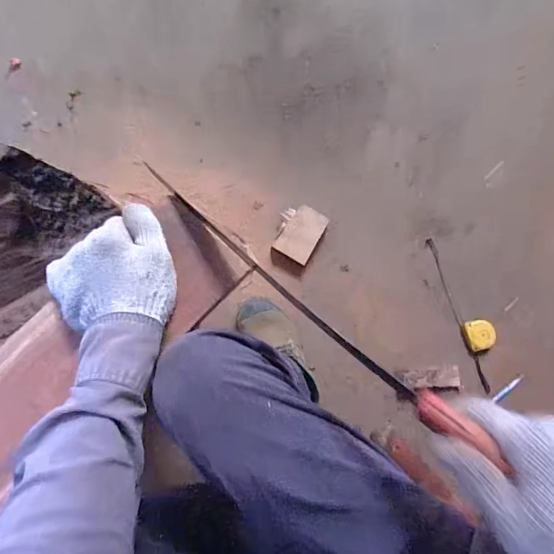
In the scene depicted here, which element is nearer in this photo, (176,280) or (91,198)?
(176,280)

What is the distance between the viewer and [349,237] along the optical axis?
0.822 metres

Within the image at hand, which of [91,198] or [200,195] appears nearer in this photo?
[91,198]

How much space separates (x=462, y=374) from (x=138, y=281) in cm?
71.5

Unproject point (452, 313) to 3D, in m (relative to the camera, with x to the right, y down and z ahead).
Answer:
(0.372, 0.078, 0.817)

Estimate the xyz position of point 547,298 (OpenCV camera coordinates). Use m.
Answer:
(0.602, 0.048, 0.857)

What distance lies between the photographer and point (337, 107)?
2.782 ft

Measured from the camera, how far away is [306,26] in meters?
0.890

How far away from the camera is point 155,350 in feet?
1.133

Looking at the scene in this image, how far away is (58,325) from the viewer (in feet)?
1.274

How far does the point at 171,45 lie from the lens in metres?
0.893

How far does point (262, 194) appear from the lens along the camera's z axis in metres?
0.835

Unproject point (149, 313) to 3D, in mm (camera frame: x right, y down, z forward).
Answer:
(-118, 34, 355)

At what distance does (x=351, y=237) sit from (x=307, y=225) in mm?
104

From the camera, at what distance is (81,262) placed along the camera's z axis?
1.173ft

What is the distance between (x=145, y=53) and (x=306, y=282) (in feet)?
2.107

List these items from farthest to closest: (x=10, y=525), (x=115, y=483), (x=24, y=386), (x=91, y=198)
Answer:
1. (x=91, y=198)
2. (x=24, y=386)
3. (x=115, y=483)
4. (x=10, y=525)

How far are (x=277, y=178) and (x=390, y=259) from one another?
1.005 feet

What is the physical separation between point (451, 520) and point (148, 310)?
324 millimetres

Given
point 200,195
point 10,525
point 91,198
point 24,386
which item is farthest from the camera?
point 200,195

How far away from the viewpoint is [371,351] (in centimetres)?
84.9

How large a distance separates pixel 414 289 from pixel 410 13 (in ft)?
1.973
